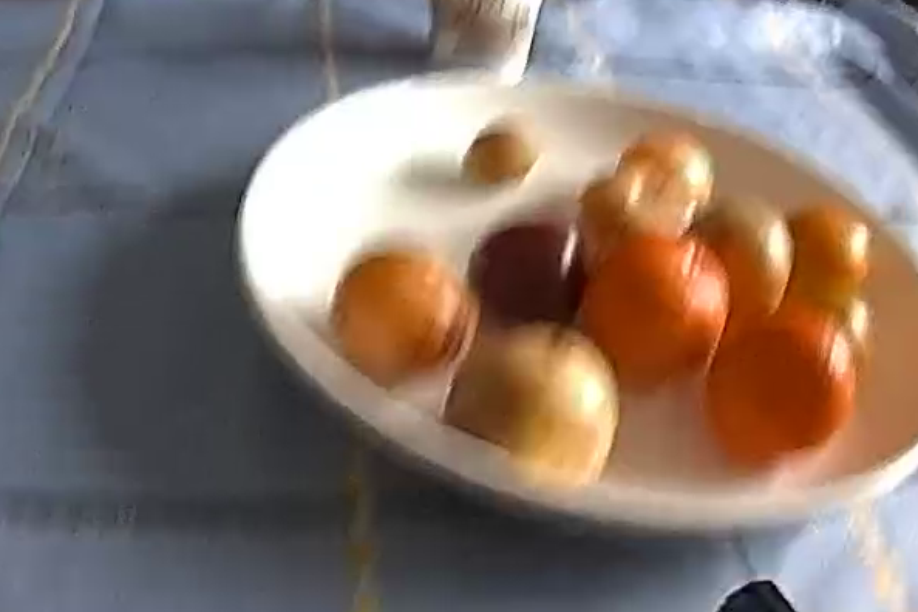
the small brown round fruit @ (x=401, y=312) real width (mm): 41
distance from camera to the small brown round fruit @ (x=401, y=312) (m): 0.270
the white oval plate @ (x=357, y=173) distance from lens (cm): 36.4
